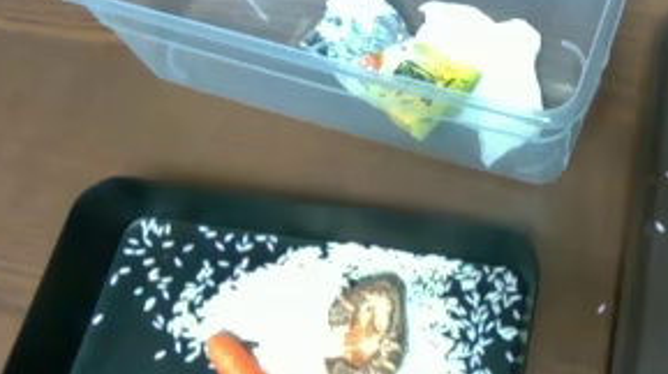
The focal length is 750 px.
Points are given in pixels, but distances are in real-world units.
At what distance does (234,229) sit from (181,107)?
0.10 metres

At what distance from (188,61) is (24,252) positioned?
0.508ft

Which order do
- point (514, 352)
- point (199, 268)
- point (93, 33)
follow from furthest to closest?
point (93, 33) > point (199, 268) > point (514, 352)

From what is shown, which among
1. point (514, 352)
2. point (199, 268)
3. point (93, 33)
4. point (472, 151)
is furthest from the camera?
point (93, 33)

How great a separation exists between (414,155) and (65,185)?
22.4 centimetres

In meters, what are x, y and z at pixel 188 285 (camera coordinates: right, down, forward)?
(-0.082, 0.057, 0.467)

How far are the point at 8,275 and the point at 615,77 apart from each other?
0.39 m

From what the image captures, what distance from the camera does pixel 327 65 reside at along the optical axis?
15.57 inches

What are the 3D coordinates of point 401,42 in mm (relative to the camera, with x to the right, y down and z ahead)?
(44, -93, 485)

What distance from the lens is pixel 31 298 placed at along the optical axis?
45.0cm

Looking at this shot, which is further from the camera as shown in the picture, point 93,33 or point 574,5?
point 93,33

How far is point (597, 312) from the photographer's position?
0.40 meters

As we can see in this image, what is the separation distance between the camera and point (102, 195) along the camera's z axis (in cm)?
47.8

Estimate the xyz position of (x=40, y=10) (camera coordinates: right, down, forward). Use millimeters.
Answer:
(-207, -128, 596)

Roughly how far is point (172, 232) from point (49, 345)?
0.09 meters

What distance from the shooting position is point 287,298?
444mm

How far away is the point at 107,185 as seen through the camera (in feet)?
1.57

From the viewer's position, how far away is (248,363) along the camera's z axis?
0.42 meters

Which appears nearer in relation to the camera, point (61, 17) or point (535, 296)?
point (535, 296)

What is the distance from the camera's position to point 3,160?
1.784ft

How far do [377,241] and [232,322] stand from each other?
0.09 meters

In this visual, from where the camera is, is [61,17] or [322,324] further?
[61,17]

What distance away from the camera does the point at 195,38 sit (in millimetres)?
439
